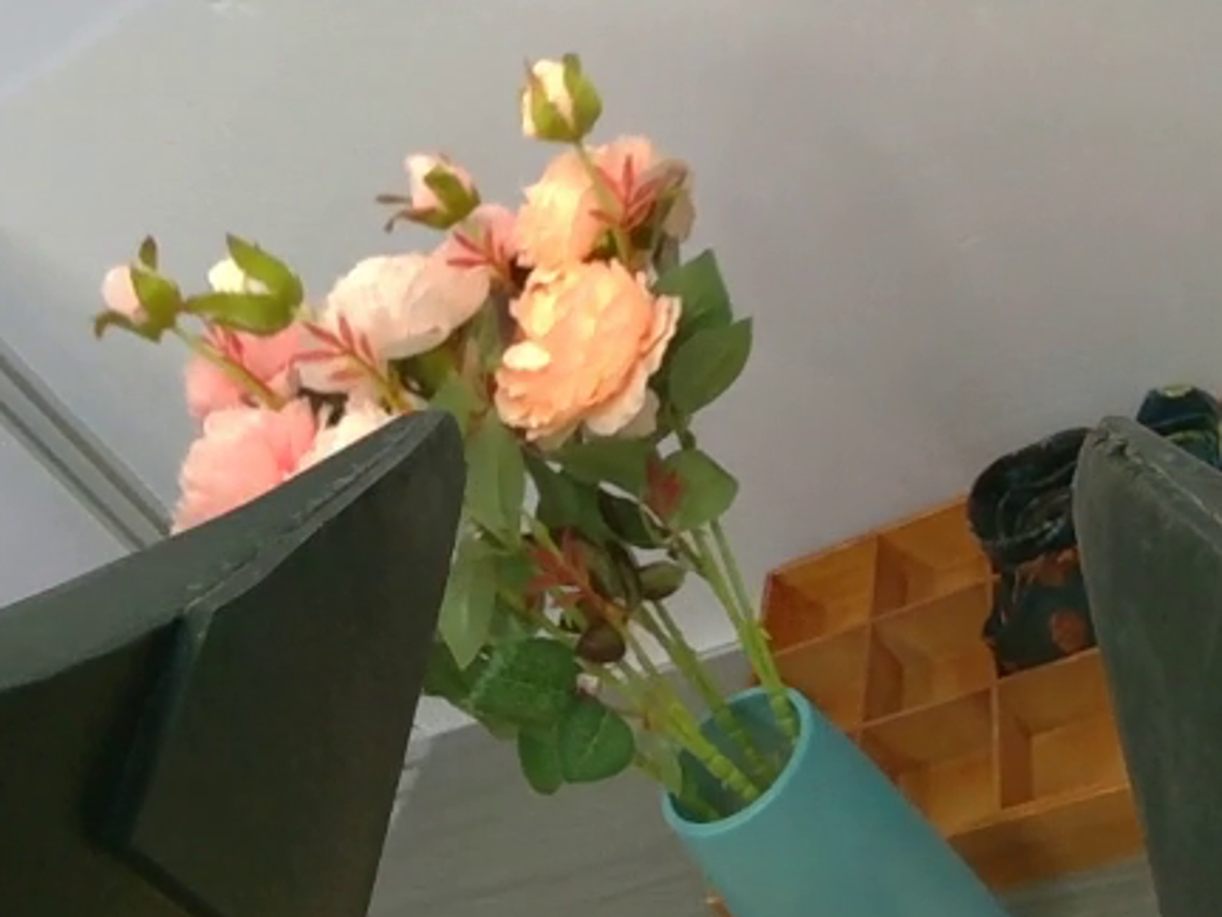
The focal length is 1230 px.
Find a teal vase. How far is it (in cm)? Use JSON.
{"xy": [844, 887], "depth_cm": 45.9}
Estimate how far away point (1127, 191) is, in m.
0.70
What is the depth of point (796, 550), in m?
0.88
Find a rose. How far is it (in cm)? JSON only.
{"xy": [575, 366], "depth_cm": 42.0}
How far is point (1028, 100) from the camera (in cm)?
68.3
